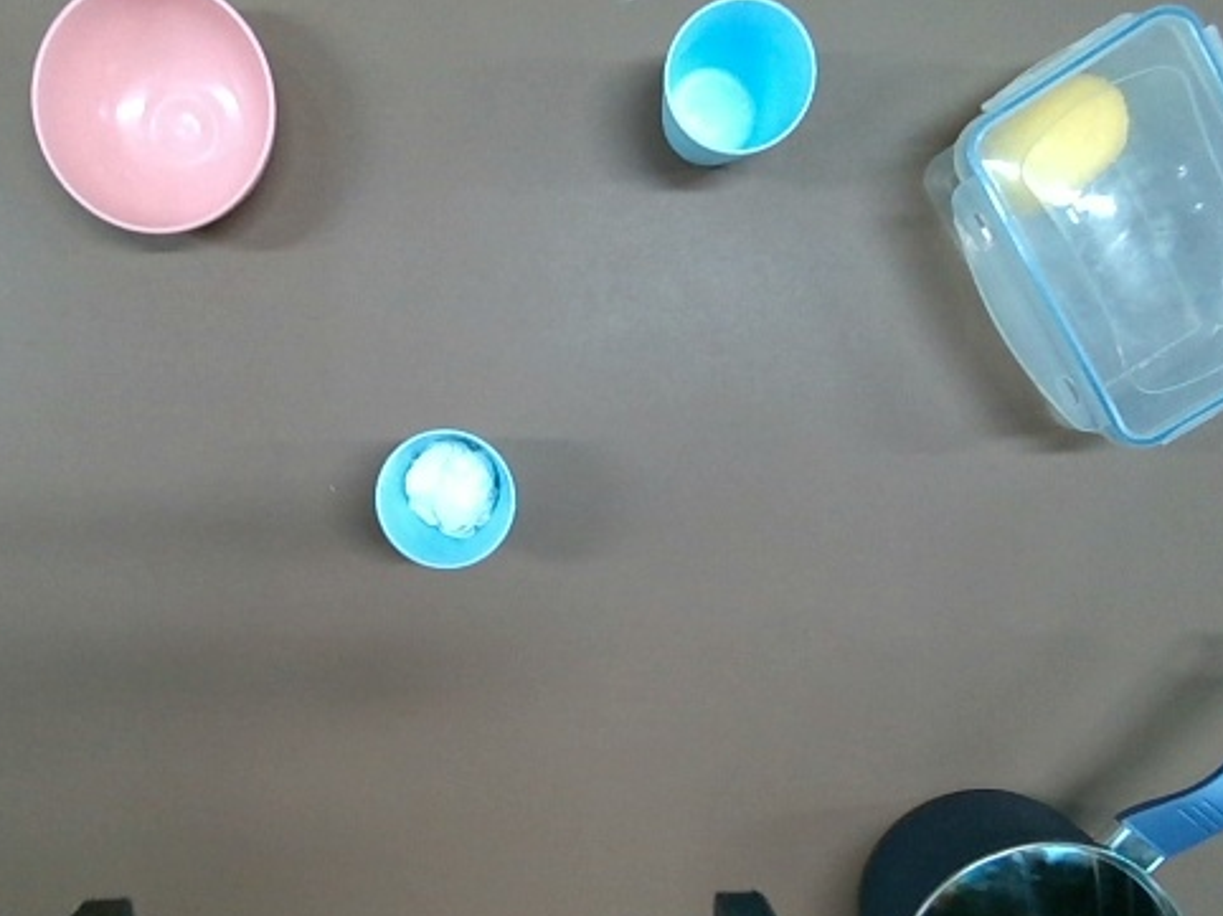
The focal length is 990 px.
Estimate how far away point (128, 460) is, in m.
0.620
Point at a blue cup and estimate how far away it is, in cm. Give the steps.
Pixel: (737, 77)
Opposite edges: (666, 81), (815, 81)
Apparent size = 815 − 666 = 149 px
Real size ≈ 8.4 cm
Distance from the camera = focal length × real size / apparent size = 990 × 8.4 / 149 = 55.8 cm
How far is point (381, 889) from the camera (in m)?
0.665
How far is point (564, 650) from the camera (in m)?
0.632
